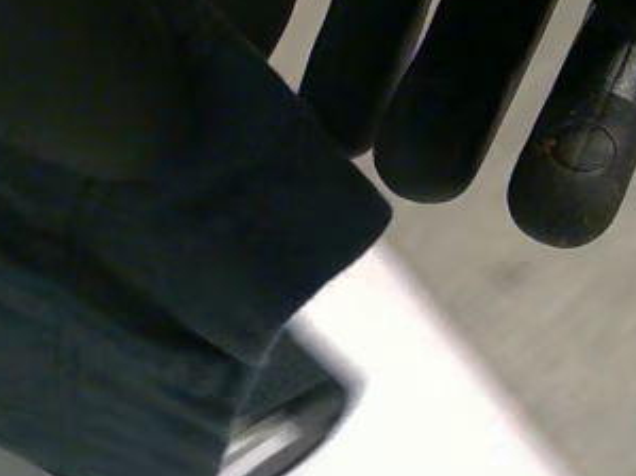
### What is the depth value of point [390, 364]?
0.572 m

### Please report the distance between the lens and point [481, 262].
0.681 m

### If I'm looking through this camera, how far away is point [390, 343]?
0.596 m

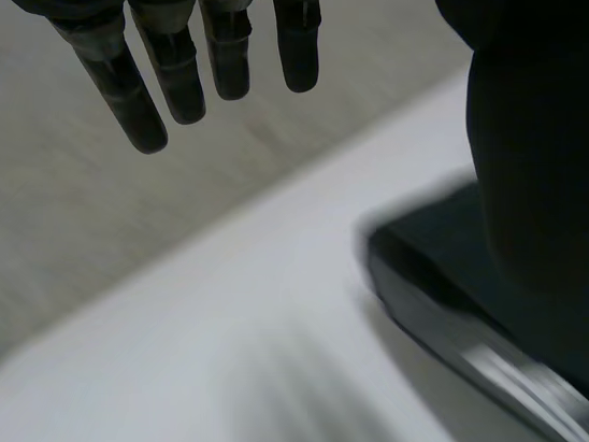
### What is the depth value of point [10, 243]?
0.653 m

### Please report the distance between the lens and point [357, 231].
0.530 m

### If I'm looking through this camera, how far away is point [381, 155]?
0.702 m

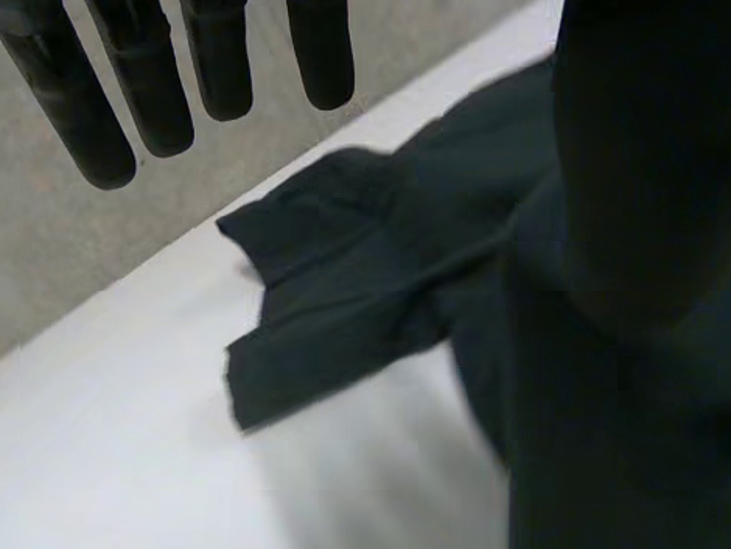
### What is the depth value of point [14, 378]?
0.615 m

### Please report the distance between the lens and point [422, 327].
0.343 m

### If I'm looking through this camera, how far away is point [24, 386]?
0.584 m

